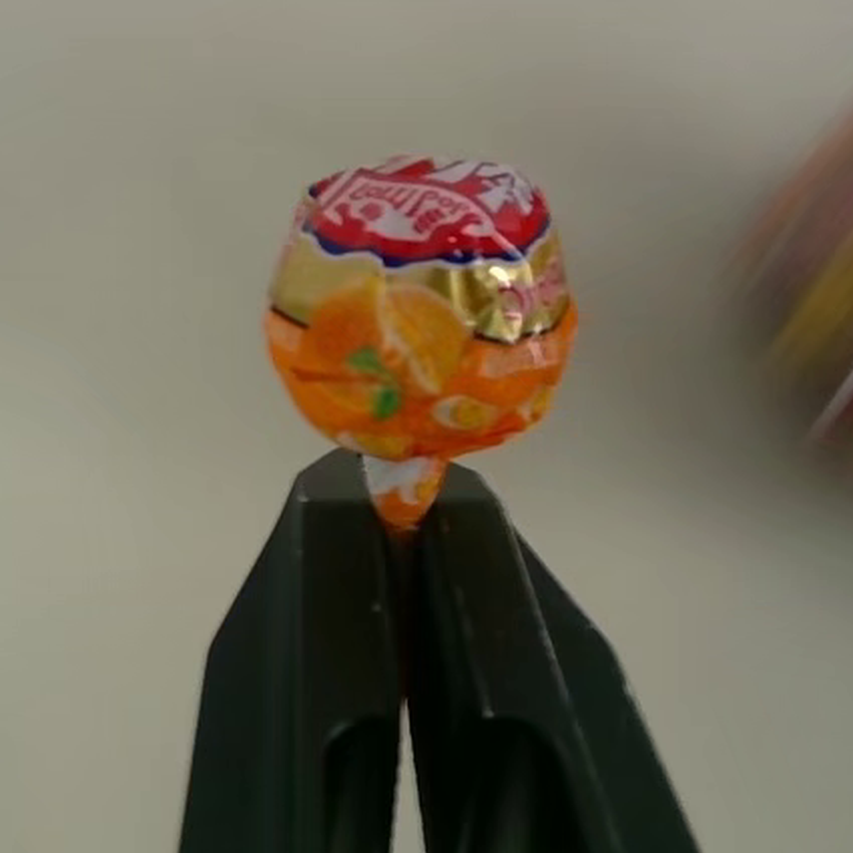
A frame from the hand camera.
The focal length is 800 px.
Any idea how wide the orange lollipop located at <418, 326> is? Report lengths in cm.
3.2 centimeters
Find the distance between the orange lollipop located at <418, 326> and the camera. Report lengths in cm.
6.9 centimeters
